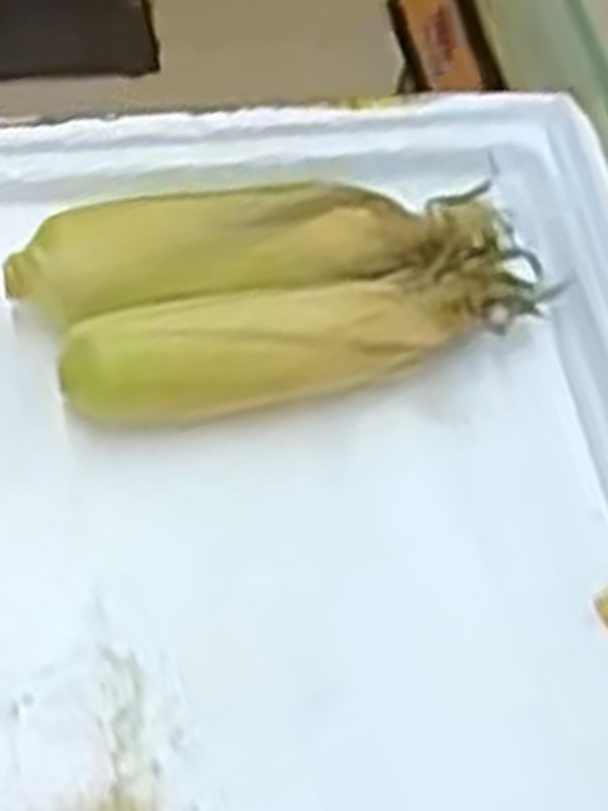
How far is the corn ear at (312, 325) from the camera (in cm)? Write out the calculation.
Edges: (58, 380), (553, 297)
True size ≈ 25.6 cm
Apparent size = √((553 - 58)² + (380 - 297)²) = 502 px
Focal length ≈ 1500 px
Depth = focal length · true size / apparent size = 1500 · 25.6 / 502 = 76.5 cm
